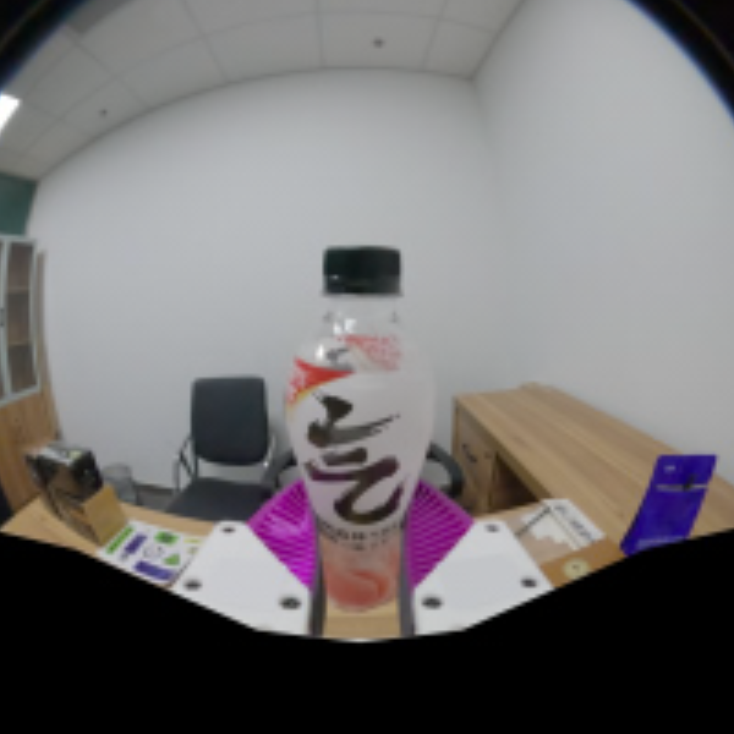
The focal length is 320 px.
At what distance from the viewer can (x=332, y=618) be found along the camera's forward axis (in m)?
0.302

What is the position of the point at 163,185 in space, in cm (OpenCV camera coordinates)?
(-116.6, -102.5, 133.0)

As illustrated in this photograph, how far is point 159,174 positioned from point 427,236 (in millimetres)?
1595

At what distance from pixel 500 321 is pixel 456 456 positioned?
776 millimetres

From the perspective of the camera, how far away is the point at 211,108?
1254 millimetres

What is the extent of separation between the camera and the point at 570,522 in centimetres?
41.0

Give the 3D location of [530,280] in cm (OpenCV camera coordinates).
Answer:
(77.7, -39.9, 134.4)

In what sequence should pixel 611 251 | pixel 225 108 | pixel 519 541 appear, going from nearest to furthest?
1. pixel 519 541
2. pixel 611 251
3. pixel 225 108

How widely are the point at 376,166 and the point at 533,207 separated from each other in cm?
80.7

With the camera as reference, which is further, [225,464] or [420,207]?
[420,207]

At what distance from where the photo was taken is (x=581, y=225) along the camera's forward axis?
0.895 m

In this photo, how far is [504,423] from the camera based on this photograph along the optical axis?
916 mm

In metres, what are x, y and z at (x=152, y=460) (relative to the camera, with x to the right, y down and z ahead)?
(-1.330, 0.604, 1.608)

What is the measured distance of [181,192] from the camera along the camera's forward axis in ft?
4.435

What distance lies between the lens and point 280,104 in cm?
129.5

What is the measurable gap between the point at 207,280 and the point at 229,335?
31.2 centimetres

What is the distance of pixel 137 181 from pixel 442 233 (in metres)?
1.835

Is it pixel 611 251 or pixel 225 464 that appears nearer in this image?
pixel 611 251

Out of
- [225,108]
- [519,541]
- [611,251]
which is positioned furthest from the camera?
[225,108]

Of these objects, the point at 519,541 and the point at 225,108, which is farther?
the point at 225,108

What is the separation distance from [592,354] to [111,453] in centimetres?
269.9

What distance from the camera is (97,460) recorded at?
1588 mm

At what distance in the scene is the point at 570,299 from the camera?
1.058m
